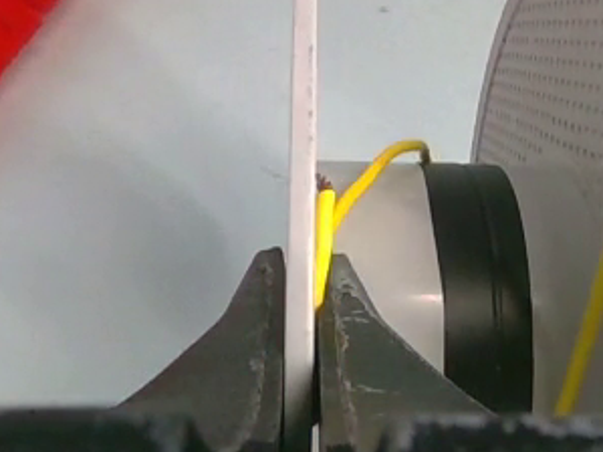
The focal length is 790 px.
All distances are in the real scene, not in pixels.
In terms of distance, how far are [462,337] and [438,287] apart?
0.011 m

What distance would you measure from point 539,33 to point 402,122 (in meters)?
0.201

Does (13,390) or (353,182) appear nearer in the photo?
(353,182)

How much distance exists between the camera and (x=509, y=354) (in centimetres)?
15.8

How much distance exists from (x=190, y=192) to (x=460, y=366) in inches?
10.23

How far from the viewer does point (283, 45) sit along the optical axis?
0.408 meters

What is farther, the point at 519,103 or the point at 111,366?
the point at 111,366

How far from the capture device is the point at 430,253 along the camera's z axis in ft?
0.533

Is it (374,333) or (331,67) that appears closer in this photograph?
(374,333)

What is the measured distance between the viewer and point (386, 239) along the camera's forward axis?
16.4 centimetres

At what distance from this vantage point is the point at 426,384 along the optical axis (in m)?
0.087

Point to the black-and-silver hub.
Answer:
(462, 277)

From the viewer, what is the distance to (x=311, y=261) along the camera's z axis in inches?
4.15

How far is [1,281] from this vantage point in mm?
398

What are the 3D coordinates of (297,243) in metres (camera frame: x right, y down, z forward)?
(0.000, 0.002, 0.105)

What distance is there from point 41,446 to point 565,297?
0.461ft

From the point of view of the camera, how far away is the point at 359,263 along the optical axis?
6.36 inches

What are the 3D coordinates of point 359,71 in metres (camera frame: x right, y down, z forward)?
(0.030, -0.080, 0.402)
